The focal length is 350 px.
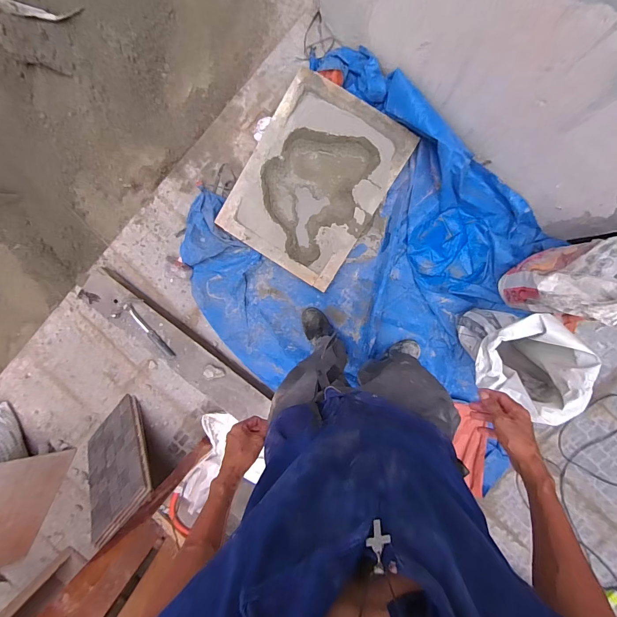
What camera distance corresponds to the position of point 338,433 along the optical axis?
0.42m

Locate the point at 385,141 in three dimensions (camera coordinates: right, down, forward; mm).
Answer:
(273, -598, 1240)

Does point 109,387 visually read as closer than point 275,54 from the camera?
No

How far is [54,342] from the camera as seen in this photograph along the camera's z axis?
4.812ft

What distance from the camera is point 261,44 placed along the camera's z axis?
1.34 meters

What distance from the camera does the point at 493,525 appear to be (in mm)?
1311

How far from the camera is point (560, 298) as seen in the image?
2.987 feet

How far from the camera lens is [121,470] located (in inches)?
49.59

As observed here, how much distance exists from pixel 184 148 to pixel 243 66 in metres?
0.39

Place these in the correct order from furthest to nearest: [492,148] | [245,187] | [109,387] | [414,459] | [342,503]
[109,387] > [245,187] > [492,148] > [414,459] > [342,503]

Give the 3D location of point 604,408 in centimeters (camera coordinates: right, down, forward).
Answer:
(112.2, 38.0, 131.5)

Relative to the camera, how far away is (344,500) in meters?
0.29

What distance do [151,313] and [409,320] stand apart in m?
0.99

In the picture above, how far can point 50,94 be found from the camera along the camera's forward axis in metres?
1.36

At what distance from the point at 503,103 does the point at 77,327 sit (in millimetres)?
1697

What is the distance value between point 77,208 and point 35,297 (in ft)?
1.46

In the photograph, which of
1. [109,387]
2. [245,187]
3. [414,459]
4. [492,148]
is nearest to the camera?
[414,459]

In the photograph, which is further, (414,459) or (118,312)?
(118,312)

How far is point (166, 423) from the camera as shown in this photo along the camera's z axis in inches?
57.40

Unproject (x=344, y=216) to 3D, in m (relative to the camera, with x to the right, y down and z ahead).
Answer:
(0.132, -0.343, 1.291)

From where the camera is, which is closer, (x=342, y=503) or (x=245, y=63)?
(x=342, y=503)

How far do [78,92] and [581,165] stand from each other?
1.70 meters

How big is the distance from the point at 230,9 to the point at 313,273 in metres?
1.06
